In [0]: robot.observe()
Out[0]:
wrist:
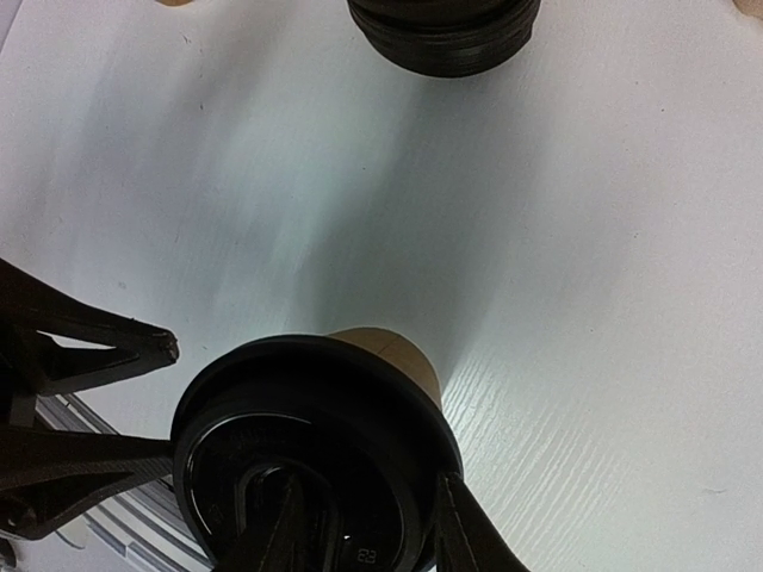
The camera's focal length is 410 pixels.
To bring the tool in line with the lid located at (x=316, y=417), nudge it left.
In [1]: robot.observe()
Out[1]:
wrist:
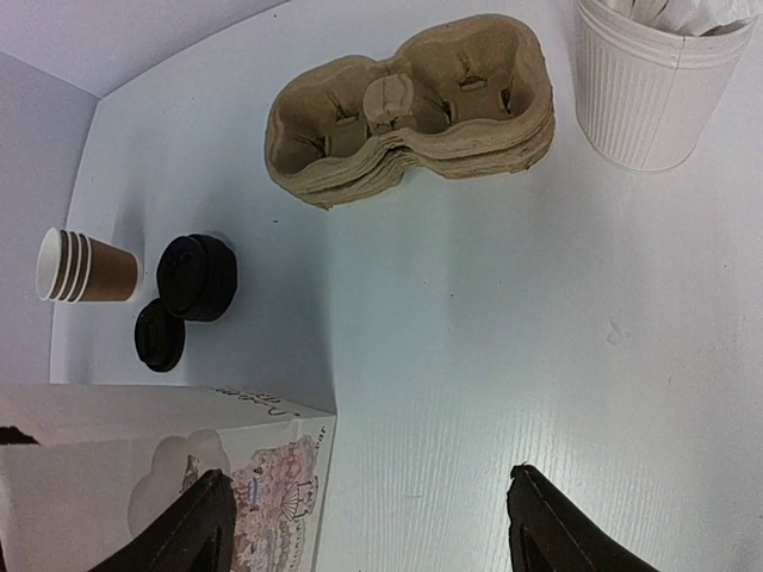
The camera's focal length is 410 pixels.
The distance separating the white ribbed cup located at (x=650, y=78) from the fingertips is 9 inches.
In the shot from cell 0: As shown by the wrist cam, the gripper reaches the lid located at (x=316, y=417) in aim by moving up.
